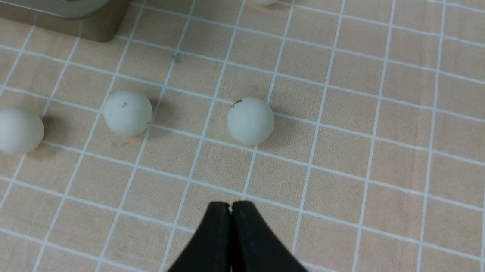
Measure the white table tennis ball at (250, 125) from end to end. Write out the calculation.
Physical size ~ 3.9 cm
Endpoints: (250, 97), (250, 145)
Size in pixels = 145 - 97 = 48 px
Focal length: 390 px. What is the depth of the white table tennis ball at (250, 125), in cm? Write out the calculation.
Distance from the camera = focal length * physical size / size in pixels = 390 * 3.9 / 48 = 31.7 cm
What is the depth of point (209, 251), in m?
0.086
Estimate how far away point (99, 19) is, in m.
0.329
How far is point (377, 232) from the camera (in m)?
0.313
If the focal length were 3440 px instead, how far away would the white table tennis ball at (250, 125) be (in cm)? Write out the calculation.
Distance from the camera = focal length * physical size / size in pixels = 3440 * 3.9 / 48 = 279.5 cm
